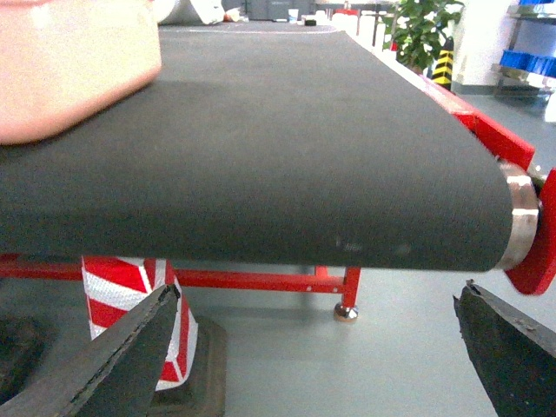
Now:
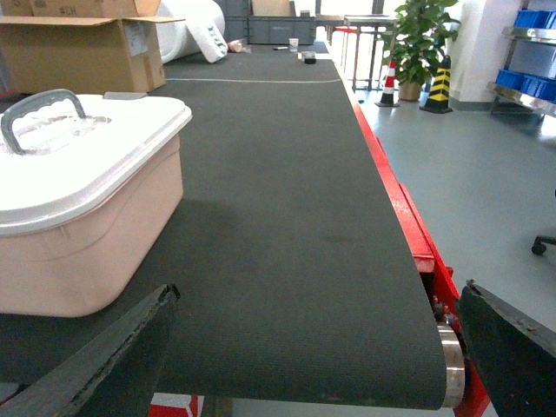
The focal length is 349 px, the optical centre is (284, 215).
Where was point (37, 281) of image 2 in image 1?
out of view
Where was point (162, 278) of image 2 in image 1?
[123, 122]
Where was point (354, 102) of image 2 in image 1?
[360, 40]
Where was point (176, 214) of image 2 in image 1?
[152, 88]
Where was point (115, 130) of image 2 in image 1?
out of view
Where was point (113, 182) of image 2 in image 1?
out of view
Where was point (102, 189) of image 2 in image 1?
out of view
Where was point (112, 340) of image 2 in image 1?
on the gripper
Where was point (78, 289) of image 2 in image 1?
out of view
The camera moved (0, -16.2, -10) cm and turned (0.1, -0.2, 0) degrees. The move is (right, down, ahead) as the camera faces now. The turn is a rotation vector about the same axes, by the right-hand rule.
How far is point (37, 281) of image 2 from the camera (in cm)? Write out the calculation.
In image 1: out of view, so can't triangulate
Depth by eye ≈ 31.3 cm
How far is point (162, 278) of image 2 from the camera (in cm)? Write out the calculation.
In image 1: (123, 122)
Lens distortion: small
Corrected for the turn = (123, 122) rotated by (-0.1, 0.2, 0) degrees = (125, 123)
Disparity in y = 123 − 278 = -155 px
Pixels from centre = 123 − 215 = -92 px
Depth = (focal length × move down − pixels from centre × move ahead) ÷ disparity = (349 × (-16.2) − (-92) × (-10)) ÷ (-155) = (-5653.8 − 920) ÷ (-155) = -6573.8 ÷ (-155) = 42.4 cm
